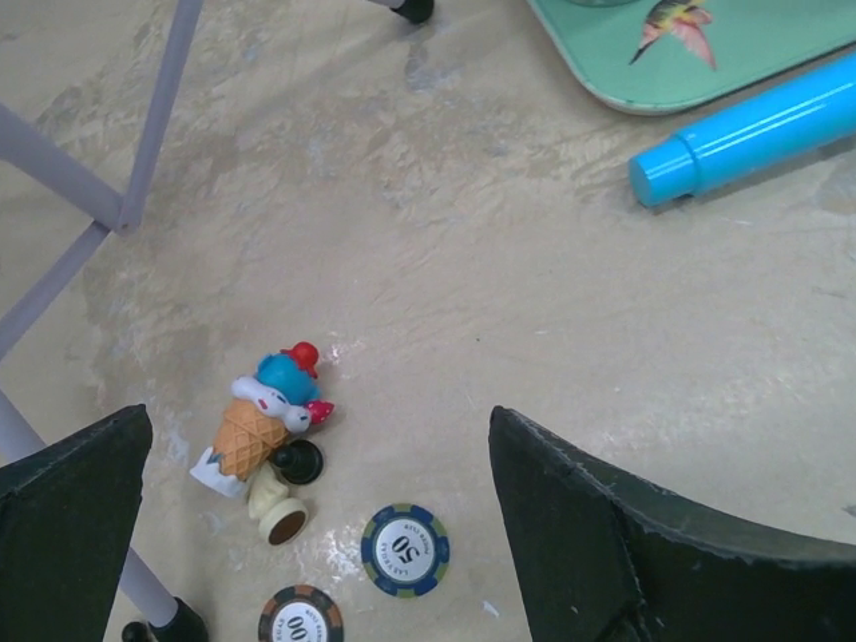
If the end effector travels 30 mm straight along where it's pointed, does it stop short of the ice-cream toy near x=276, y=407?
yes

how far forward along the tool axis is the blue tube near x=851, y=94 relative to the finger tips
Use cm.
14.8 cm

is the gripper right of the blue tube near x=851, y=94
no

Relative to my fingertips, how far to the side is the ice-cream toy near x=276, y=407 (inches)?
1.0 in left

